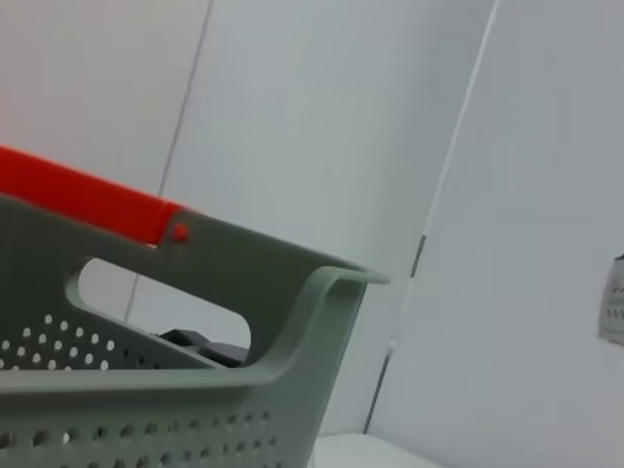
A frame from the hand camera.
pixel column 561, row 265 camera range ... 35.7 inches
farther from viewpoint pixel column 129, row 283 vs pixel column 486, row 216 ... pixel column 486, row 216
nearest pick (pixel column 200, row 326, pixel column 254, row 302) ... pixel column 254, row 302
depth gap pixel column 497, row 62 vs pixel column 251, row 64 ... 11.1 inches
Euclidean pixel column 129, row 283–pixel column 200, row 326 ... 3.8 inches
